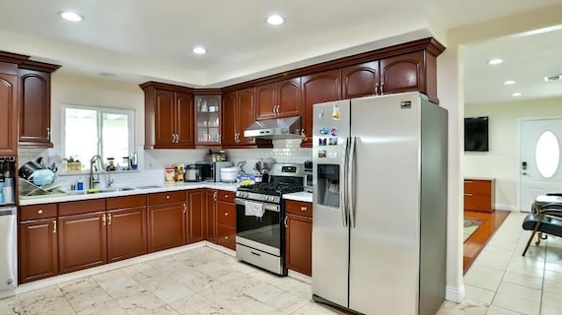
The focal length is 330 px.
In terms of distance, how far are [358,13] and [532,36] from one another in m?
1.83

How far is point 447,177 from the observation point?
2990mm

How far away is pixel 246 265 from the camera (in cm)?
395

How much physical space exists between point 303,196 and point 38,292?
110 inches

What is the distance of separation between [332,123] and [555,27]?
1852 mm

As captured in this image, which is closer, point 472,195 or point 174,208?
point 174,208

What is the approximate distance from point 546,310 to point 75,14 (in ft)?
15.6

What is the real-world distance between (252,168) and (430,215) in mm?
2792

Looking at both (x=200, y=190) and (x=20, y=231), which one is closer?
(x=20, y=231)

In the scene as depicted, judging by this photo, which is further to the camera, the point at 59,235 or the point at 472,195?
the point at 472,195

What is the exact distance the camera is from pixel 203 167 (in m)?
5.13

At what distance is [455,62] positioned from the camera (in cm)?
296

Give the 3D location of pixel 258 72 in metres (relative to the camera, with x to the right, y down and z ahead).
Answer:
(-0.27, -1.05, 4.03)

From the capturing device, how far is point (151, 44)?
358 centimetres

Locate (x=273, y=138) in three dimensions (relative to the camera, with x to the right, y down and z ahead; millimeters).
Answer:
(-102, -260, 4444)

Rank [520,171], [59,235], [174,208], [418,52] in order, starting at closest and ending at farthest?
[418,52], [59,235], [174,208], [520,171]

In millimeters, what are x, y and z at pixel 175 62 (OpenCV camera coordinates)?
(-1391, -1246, 4290)

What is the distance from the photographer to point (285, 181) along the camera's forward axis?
169 inches

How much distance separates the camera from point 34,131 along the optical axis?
3.54 m

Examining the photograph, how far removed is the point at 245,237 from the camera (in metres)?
3.97

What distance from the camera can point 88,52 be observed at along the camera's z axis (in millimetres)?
3652

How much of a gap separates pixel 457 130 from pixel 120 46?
3573 mm

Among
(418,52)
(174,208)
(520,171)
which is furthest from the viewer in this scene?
(520,171)
